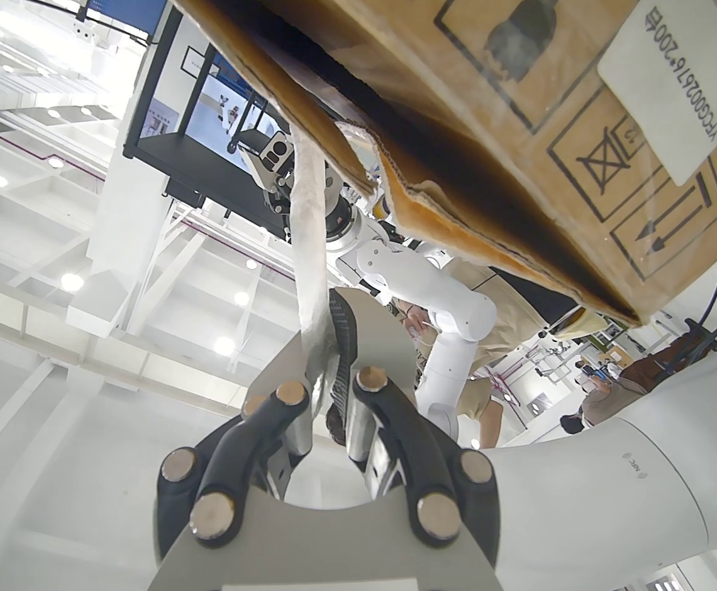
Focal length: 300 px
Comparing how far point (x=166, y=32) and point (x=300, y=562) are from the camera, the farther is point (x=166, y=32).
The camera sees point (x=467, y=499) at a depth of 0.064 m.
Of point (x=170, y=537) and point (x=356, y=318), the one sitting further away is point (x=356, y=318).
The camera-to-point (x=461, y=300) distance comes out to 0.561 m.
